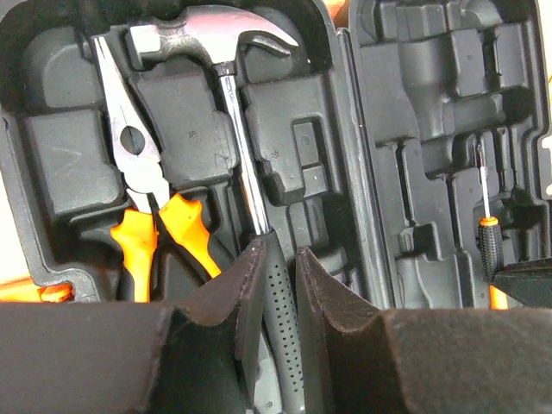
1. How far ahead of the fingertips is the screwdriver, measured along the gripper's pointing direction? (Unit: inches) Return JSON.
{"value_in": 2.1}
2. Find: distance between gripper tips and the hammer. (Unit: inches) Return JSON.
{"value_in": 3.9}
3. In which direction and by how much should the end effector translate sideways to align with the screwdriver? (Unit: inches) Return JSON. Use signs: + is right.
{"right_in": 5.3}
